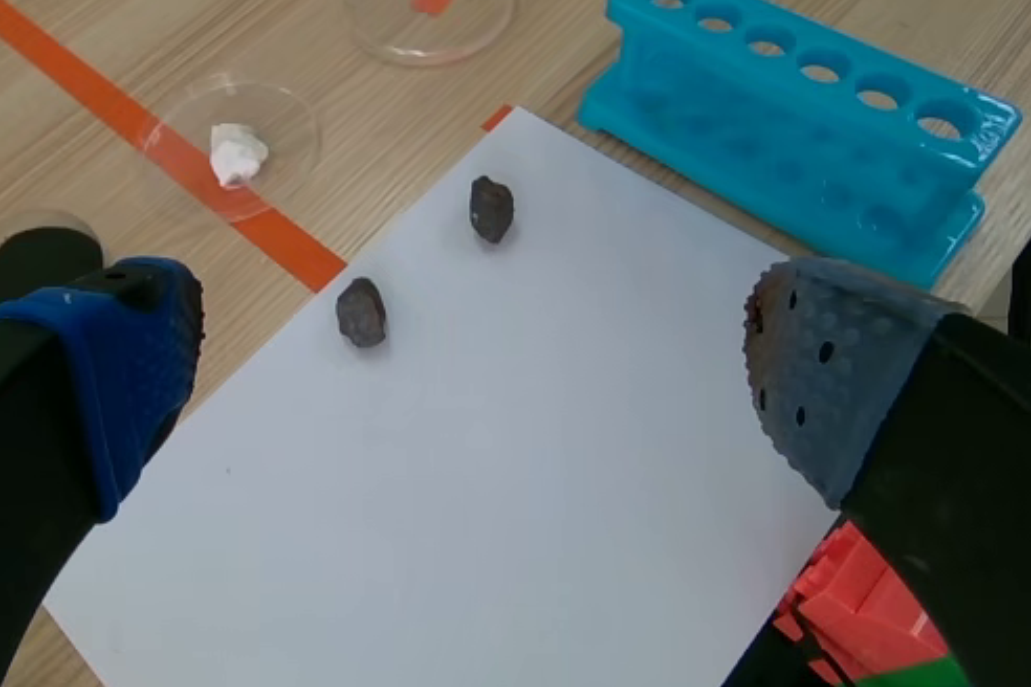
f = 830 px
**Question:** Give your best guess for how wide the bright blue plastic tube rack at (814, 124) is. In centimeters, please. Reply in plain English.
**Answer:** The width across the bright blue plastic tube rack at (814, 124) works out to 7.6 centimeters.

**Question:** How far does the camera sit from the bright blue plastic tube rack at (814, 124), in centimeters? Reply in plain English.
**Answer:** Seen from the camera, the bright blue plastic tube rack at (814, 124) lies at a depth of 32.2 centimeters.

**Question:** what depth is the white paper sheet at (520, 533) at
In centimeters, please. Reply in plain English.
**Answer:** The range from the camera to the white paper sheet at (520, 533) is 29.8 centimeters.

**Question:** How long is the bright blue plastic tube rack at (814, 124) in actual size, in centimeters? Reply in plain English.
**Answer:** Measured along its longest side, the bright blue plastic tube rack at (814, 124) is about 16.7 centimeters.

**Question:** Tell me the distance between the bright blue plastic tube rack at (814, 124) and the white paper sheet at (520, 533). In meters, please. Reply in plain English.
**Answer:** As the crow flies, the bright blue plastic tube rack at (814, 124) to the white paper sheet at (520, 533) is 0.196 meters.

